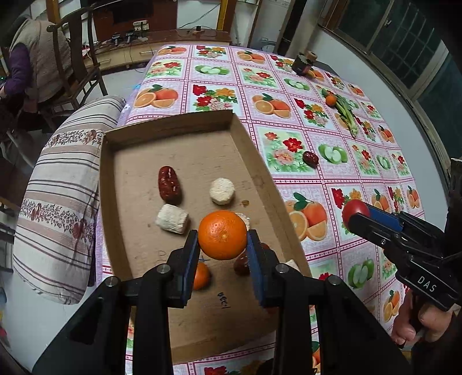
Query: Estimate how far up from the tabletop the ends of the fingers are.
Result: The drop is 10 centimeters.
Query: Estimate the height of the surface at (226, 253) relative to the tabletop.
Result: Its height is 12 centimeters.
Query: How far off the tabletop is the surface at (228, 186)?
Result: It's 3 centimeters up.
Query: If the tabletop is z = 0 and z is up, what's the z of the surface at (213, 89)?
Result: It's 0 centimeters up.
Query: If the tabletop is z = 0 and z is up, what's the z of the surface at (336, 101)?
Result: Its height is 2 centimeters.
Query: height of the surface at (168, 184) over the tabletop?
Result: It's 3 centimeters up.
